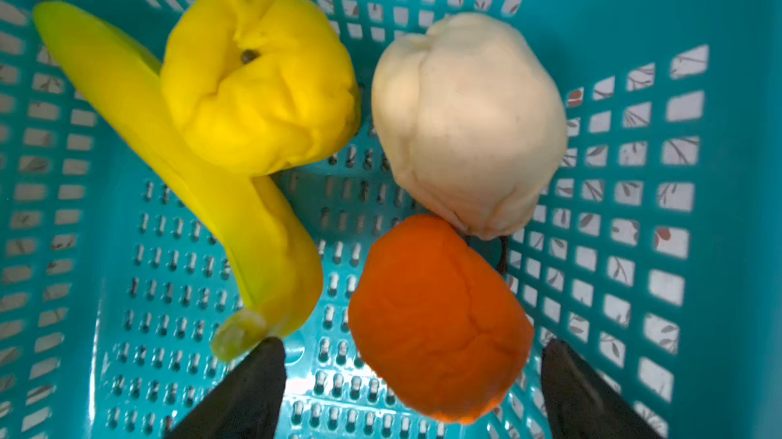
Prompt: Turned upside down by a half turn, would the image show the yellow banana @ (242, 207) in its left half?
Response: no

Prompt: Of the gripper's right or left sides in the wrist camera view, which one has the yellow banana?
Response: left

